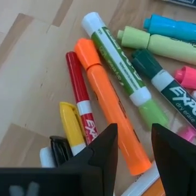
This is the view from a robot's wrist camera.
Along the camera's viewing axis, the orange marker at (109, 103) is 0.15 m out.
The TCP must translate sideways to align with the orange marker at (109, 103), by 0.02 m left.
